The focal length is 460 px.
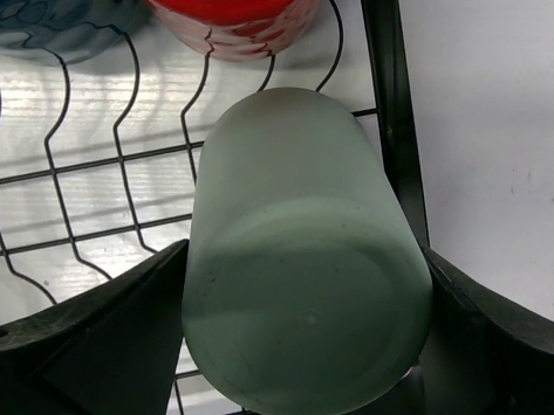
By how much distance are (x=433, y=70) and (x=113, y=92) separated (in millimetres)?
184

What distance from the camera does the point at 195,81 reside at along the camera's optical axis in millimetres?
262

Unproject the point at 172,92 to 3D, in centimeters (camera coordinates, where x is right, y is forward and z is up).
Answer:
(-5.8, 26.3, 6.5)

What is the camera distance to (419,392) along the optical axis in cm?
25.9

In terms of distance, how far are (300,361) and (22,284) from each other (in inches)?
9.13

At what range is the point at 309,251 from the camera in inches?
4.04

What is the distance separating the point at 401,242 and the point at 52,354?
7.2 cm

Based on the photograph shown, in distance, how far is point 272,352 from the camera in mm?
111

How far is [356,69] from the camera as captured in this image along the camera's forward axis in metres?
0.25

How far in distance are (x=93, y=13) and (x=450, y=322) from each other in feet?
0.62

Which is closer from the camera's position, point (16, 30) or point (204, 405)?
point (16, 30)

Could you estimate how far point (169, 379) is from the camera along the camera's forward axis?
0.421 ft

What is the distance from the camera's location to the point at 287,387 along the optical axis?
0.12 m

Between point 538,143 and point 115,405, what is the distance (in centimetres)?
27.4

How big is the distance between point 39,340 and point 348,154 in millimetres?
87

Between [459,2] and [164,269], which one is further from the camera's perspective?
[459,2]

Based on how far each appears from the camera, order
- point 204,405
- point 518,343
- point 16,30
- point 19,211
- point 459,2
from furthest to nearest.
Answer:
point 204,405
point 19,211
point 459,2
point 16,30
point 518,343

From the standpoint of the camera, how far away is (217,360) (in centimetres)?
11.2

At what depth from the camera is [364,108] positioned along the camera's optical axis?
0.827 feet

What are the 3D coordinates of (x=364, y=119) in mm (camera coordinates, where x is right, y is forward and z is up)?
(49, 252, 49)

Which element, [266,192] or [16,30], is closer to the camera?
[266,192]

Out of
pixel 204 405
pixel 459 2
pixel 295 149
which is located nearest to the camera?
pixel 295 149

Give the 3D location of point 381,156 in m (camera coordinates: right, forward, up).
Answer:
(0.058, 0.254, 0.029)
